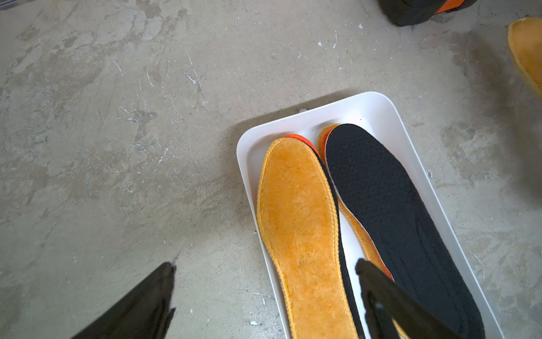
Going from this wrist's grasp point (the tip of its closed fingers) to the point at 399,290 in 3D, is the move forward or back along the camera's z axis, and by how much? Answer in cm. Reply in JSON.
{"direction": "back", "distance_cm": 2.2}

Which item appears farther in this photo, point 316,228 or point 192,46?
point 192,46

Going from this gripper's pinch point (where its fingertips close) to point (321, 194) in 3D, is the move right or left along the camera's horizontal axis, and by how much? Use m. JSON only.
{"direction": "right", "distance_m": 0.054}

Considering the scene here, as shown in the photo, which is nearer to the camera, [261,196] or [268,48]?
[261,196]

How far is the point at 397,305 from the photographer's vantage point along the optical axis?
0.07 metres

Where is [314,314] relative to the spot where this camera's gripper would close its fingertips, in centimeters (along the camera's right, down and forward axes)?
(4.2, 7.8, 8.1)

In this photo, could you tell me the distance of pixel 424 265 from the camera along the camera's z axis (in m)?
0.19

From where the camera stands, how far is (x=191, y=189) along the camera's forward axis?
0.23 metres

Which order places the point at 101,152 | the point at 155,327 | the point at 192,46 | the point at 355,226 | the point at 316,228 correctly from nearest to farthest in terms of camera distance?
the point at 155,327 → the point at 316,228 → the point at 355,226 → the point at 101,152 → the point at 192,46

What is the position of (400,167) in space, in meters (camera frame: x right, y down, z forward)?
(0.149, 0.001, 0.215)

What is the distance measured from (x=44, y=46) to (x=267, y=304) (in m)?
0.46

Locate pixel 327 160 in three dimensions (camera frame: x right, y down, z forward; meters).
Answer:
(0.066, -0.006, 0.214)

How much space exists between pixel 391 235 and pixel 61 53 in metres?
0.49

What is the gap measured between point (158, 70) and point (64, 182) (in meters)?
0.18

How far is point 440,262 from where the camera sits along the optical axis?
0.19 meters

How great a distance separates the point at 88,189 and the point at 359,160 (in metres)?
0.33

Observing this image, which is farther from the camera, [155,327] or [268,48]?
[268,48]

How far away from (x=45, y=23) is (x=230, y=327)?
480 millimetres

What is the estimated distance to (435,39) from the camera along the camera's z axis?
286 mm

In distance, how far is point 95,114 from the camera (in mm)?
255

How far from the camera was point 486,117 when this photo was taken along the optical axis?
259mm

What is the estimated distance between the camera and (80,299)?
8.16 inches

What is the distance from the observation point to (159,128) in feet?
0.83

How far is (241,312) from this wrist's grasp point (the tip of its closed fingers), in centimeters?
15.3

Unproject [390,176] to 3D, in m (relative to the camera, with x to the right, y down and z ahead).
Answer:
(0.135, 0.011, 0.212)

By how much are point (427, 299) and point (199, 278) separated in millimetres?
236

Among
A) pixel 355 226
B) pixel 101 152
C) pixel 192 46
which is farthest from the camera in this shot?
pixel 192 46
